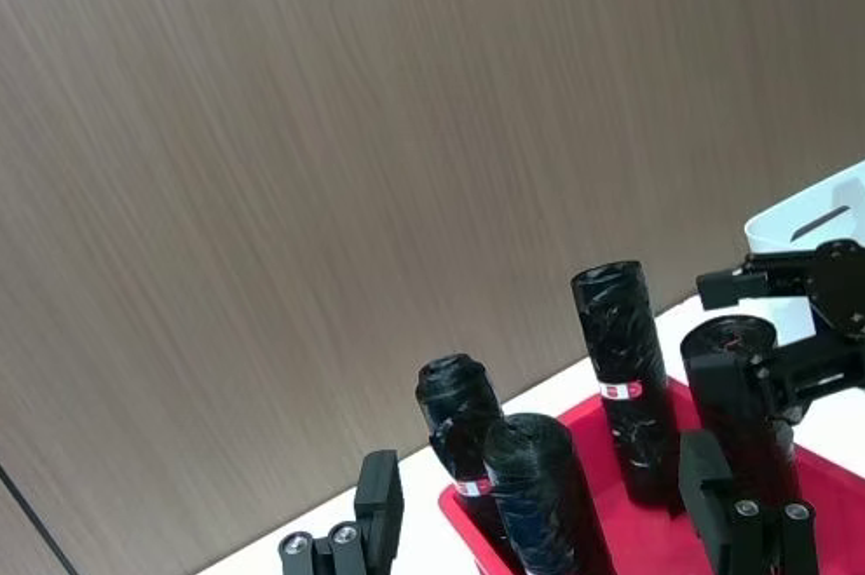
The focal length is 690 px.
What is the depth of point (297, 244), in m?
0.526
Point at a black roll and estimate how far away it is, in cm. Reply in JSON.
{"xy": [541, 492], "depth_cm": 28.9}
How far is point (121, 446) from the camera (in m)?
0.494
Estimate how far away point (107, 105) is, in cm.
45.2
